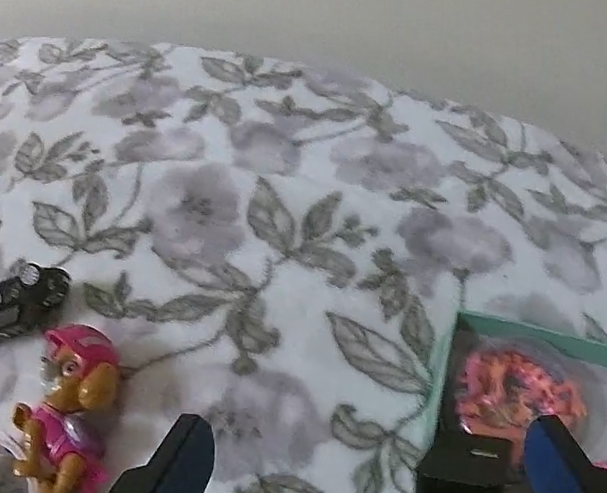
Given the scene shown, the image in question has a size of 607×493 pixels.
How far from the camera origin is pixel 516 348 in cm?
19.9

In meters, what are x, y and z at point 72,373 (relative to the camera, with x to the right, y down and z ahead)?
(-0.103, 0.052, 0.187)

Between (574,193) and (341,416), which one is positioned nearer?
(341,416)

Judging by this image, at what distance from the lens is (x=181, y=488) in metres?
0.09

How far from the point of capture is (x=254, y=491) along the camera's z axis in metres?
0.18

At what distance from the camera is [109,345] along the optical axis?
20.5 cm

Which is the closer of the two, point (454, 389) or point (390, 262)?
point (454, 389)

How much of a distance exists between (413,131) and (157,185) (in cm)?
18.6

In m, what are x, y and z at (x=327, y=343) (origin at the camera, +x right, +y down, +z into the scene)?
(0.012, 0.048, 0.232)

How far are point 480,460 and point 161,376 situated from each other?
0.15 metres

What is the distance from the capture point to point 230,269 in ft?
0.85

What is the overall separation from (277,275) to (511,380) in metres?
0.13

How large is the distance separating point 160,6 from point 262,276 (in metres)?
0.33

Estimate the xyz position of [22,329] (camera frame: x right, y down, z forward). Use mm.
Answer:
(-153, 40, 223)

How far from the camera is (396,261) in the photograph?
0.872 feet

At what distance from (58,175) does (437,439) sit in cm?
29.5

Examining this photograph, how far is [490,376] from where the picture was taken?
0.630 ft

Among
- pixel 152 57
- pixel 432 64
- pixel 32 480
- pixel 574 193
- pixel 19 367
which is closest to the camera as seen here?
pixel 32 480

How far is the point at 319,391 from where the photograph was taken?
21.6cm

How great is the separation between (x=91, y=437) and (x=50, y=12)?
0.50 metres

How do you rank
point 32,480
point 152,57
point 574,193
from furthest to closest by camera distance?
point 152,57 > point 574,193 > point 32,480

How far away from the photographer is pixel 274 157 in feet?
1.05

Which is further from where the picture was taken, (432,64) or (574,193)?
(432,64)
